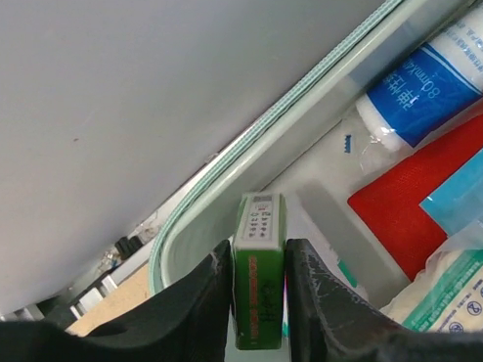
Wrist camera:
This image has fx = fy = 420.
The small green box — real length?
about 2.0 inches
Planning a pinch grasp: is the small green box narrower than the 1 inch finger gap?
yes
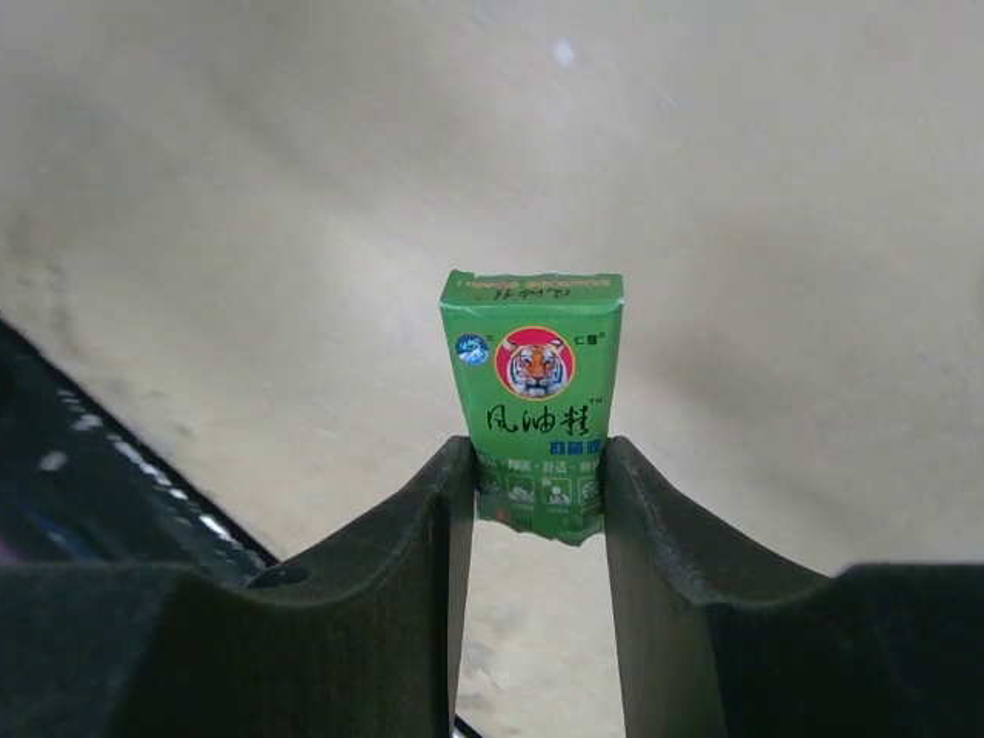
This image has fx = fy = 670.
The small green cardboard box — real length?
about 2.2 inches
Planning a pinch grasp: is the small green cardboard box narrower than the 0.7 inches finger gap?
no
